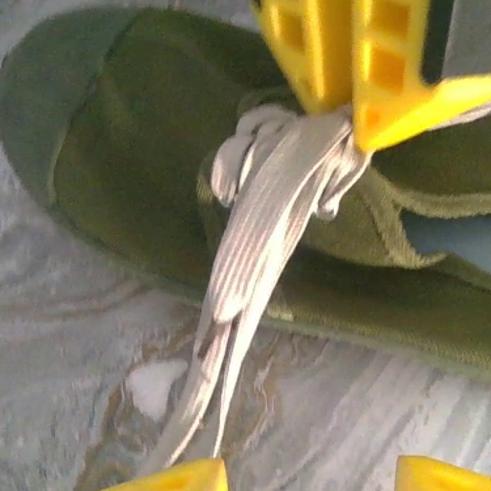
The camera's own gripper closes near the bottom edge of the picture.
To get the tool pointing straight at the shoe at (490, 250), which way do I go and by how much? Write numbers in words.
Right two inches, up one inch.
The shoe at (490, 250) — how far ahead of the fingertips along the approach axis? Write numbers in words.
Three inches.
